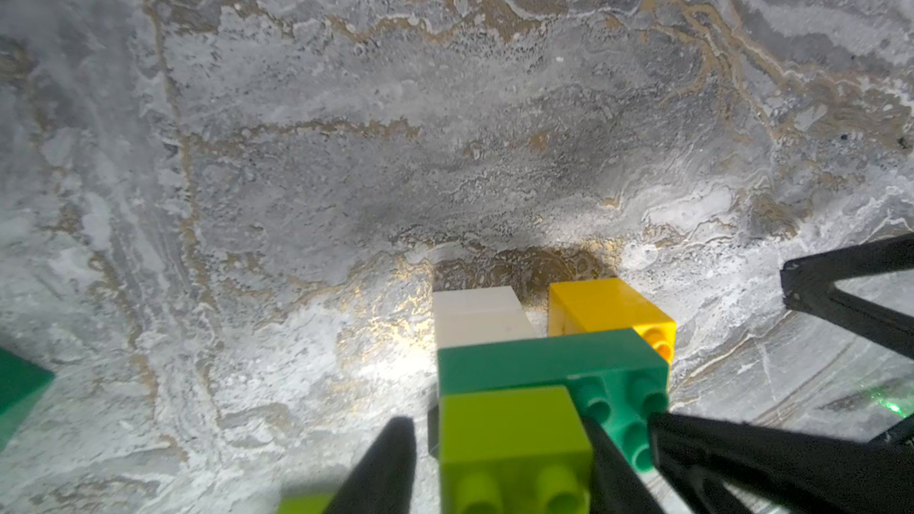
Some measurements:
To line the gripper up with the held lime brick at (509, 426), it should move 3mm right and 21mm up.
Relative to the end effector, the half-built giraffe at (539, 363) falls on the right.
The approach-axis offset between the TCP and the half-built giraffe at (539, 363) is 7mm.
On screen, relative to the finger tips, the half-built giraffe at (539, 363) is higher.
